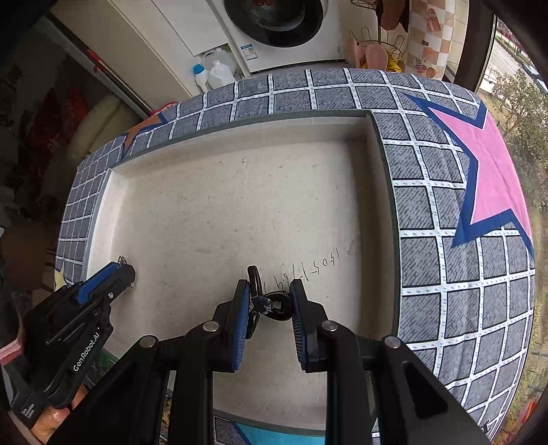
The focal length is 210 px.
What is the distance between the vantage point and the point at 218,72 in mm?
869

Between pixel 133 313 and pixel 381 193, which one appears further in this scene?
pixel 133 313

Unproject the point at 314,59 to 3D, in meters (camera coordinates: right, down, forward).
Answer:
(0.266, -0.996, 0.872)

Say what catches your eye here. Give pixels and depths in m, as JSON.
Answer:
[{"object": "lid floor", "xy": [312, 270], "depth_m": 0.133}, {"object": "shallow white box lid", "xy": [384, 161], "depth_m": 0.107}]

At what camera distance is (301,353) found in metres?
0.069

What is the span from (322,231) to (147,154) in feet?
0.614

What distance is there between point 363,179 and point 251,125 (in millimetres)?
94

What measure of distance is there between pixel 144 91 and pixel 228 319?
1.159 m

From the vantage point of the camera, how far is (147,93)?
0.755 m

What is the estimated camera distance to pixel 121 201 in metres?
0.221

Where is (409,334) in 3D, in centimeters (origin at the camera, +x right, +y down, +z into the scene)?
(9.4, 6.7, 10.5)

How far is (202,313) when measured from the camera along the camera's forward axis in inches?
5.84

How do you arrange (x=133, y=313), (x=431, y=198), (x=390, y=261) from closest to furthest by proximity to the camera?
(x=390, y=261)
(x=431, y=198)
(x=133, y=313)

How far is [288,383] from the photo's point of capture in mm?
118

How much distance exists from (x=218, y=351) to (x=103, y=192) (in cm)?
24.6

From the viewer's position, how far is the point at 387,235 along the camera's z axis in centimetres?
10.7

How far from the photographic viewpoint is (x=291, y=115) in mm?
138

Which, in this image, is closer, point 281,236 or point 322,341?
point 322,341
